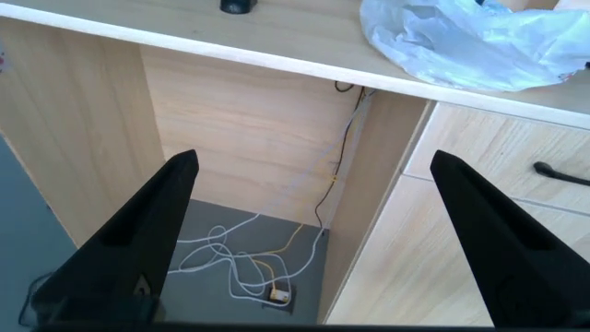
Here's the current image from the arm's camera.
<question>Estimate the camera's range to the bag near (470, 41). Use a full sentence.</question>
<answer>The depth of the bag near (470, 41) is 32.8 cm.</answer>
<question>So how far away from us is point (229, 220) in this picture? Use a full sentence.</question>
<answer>Seen from the camera, point (229, 220) lies at a depth of 132.5 cm.</answer>
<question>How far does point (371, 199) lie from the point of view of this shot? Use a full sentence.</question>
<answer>In this image, the depth of point (371, 199) is roughly 62.3 cm.</answer>
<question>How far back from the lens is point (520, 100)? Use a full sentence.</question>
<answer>The camera is separated from point (520, 100) by 36.3 cm.</answer>
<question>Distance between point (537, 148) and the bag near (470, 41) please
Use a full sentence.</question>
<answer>The straight-line distance between point (537, 148) and the bag near (470, 41) is 18.2 cm.</answer>
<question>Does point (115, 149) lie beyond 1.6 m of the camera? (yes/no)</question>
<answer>No</answer>
